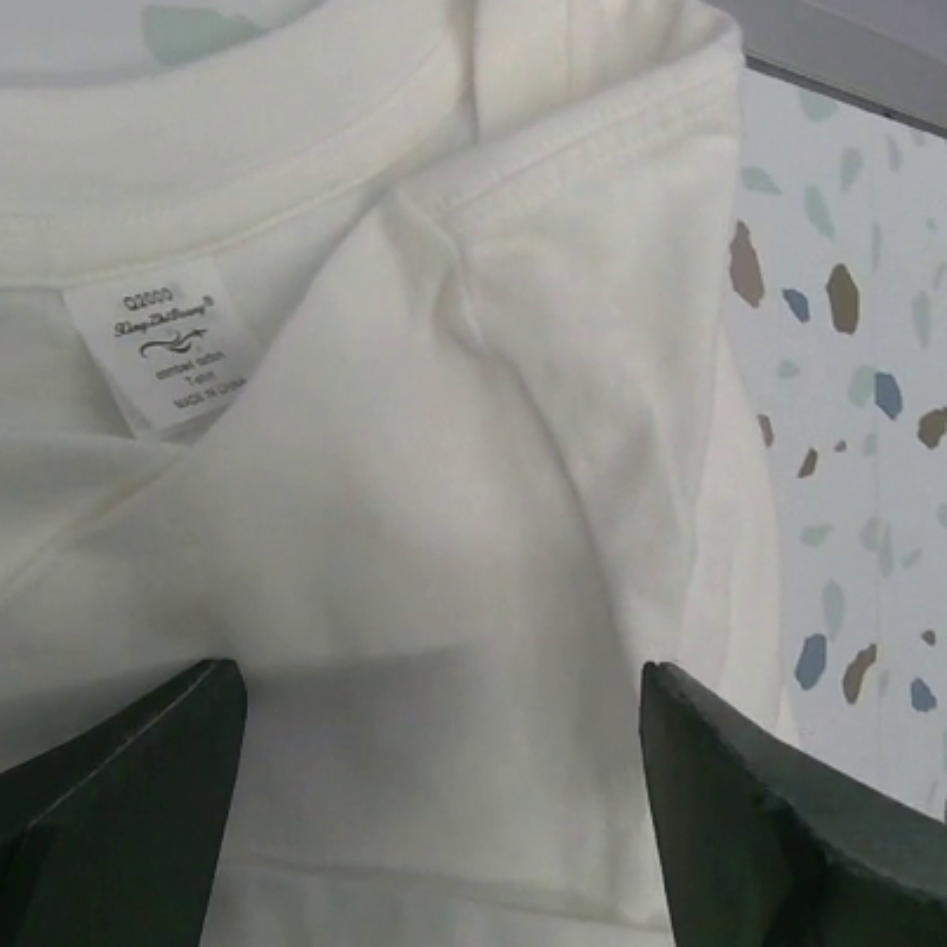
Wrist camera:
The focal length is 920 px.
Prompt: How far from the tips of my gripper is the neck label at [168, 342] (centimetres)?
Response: About 7 centimetres

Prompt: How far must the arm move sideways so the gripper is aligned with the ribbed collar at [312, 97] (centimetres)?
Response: Left by 2 centimetres

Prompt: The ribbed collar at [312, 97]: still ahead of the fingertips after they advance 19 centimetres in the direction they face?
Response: No

